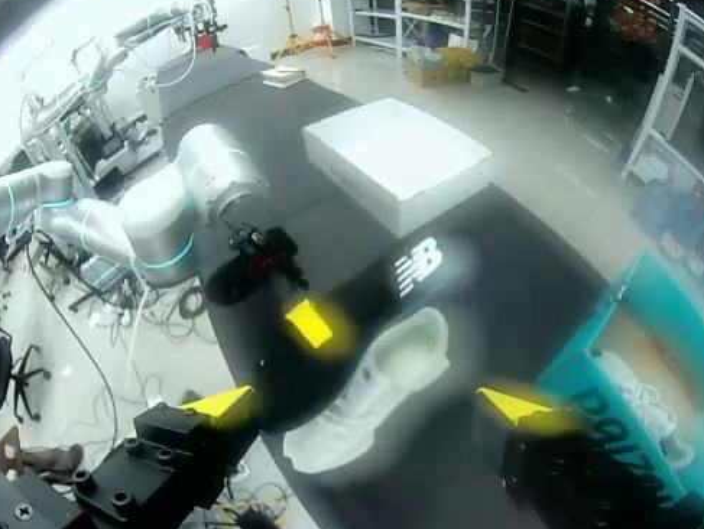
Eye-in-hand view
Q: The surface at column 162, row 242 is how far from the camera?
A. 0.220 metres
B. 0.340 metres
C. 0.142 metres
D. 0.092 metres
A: B
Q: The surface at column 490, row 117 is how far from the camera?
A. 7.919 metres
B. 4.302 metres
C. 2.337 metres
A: C
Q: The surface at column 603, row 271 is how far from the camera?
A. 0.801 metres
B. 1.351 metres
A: B
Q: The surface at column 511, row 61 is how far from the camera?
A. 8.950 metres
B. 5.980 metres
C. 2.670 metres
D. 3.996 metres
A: C
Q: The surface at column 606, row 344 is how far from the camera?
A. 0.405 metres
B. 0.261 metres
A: A
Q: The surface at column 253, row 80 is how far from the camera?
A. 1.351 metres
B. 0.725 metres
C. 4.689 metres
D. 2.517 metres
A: A
